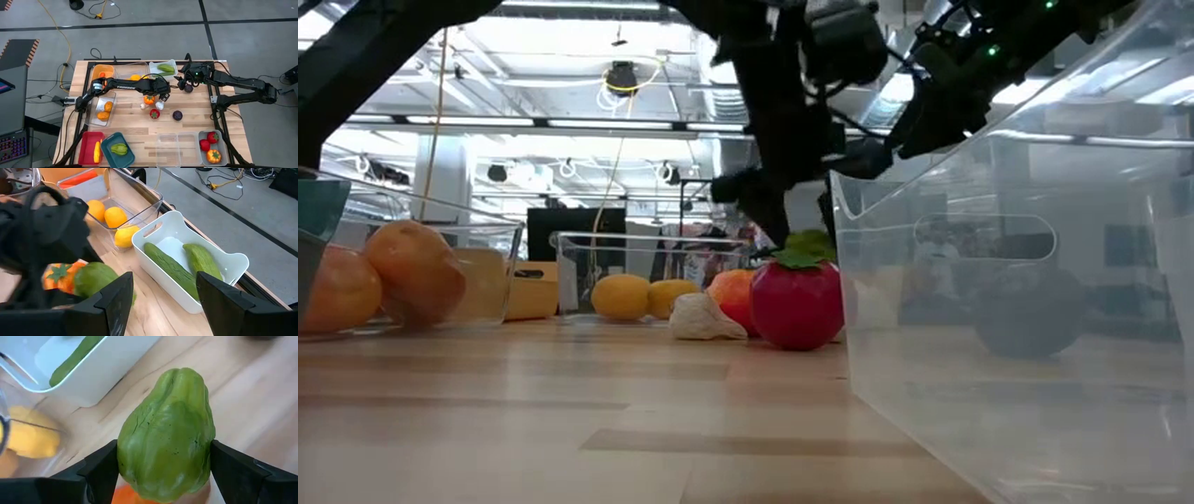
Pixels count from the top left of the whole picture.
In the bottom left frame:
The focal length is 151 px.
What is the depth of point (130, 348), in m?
0.173
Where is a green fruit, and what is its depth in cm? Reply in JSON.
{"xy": [168, 433], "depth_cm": 9.0}
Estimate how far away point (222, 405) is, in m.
0.194
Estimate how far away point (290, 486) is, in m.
0.049
